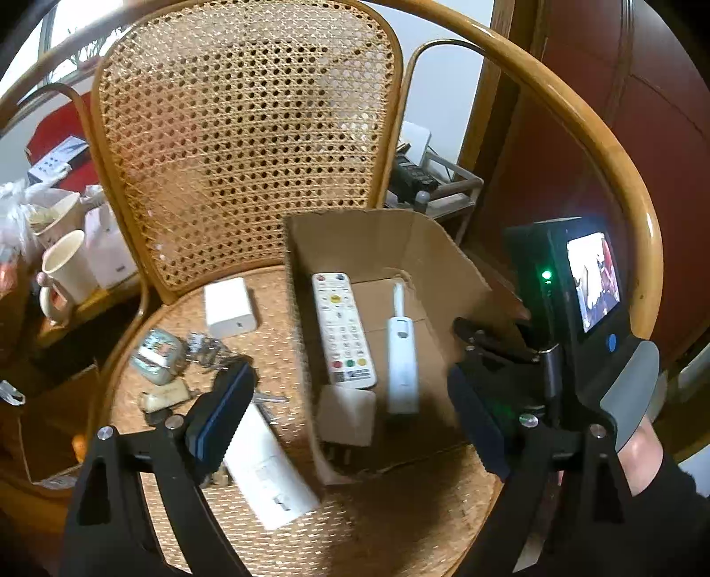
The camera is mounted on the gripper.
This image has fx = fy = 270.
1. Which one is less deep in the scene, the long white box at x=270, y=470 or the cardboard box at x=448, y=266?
The long white box.
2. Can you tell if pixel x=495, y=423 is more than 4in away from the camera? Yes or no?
No.
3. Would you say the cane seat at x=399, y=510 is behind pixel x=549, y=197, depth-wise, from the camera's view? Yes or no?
No.
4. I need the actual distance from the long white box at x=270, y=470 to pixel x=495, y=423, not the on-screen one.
19cm.
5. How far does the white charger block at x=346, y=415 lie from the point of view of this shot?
21cm.
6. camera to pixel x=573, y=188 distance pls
66cm.
